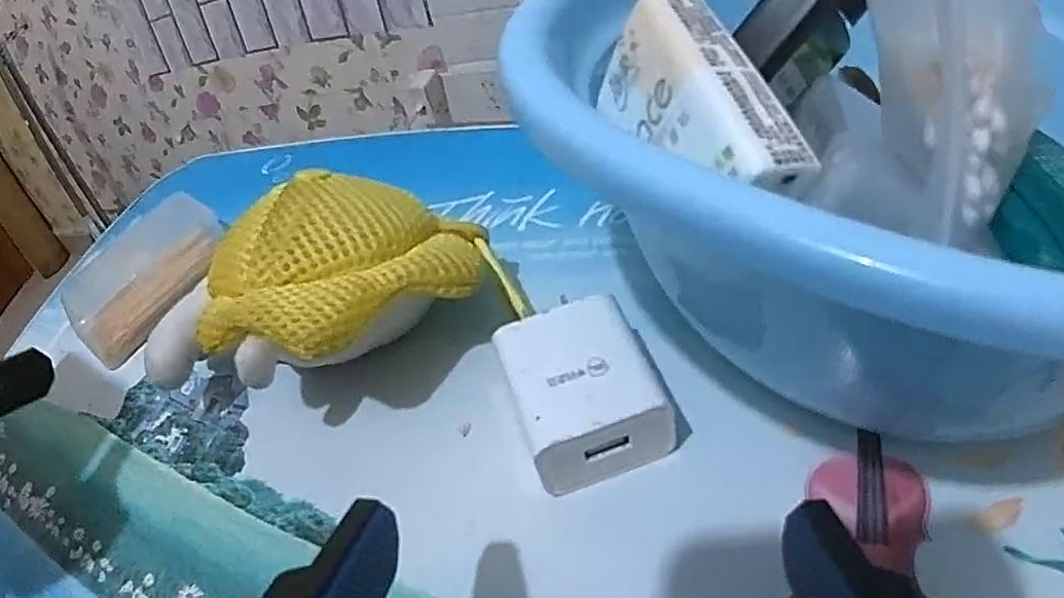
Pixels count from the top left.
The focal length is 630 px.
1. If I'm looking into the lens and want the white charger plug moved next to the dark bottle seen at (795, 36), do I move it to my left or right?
left
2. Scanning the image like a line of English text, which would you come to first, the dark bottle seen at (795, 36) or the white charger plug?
the white charger plug
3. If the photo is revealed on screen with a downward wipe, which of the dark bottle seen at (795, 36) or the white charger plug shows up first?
the dark bottle
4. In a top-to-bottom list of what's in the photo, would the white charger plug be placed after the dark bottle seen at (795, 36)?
yes
